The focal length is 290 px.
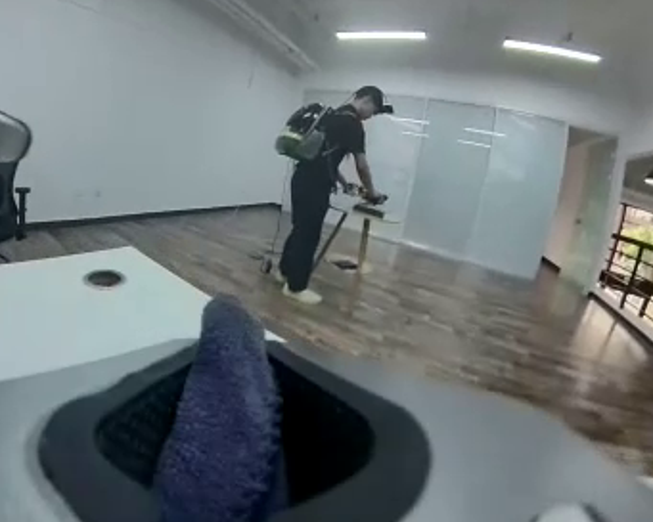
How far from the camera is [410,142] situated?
4.132m

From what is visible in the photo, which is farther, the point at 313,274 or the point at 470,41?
the point at 470,41

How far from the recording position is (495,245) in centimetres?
410.4

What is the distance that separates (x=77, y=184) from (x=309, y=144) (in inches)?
82.71

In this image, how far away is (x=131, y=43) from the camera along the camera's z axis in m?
1.731

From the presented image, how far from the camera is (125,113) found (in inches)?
79.00

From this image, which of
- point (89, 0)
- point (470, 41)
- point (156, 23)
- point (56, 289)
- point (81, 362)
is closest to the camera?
point (81, 362)

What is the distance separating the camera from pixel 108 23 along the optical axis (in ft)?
4.764

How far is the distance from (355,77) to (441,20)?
5.108 ft

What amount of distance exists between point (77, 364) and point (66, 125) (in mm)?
2571

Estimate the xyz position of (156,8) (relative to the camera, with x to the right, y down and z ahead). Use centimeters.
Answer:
(-151.4, -244.2, 177.3)

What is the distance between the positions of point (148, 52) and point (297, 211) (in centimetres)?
222.3

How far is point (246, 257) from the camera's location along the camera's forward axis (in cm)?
256.4

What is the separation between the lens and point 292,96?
4.444m

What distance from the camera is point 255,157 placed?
4146 mm

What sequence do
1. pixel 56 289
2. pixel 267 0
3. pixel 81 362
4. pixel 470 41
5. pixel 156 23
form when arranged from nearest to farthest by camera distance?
pixel 81 362 < pixel 56 289 < pixel 156 23 < pixel 267 0 < pixel 470 41

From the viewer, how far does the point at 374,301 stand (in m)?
2.341

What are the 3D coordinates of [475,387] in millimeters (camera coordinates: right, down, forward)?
(818, 684, 1547)

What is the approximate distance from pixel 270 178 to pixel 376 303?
10.535 ft

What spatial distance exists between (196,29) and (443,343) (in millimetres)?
3734

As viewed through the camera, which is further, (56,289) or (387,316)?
(387,316)

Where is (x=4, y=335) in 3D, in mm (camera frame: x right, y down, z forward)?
(-325, 102, 187)

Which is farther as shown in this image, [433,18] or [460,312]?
[433,18]
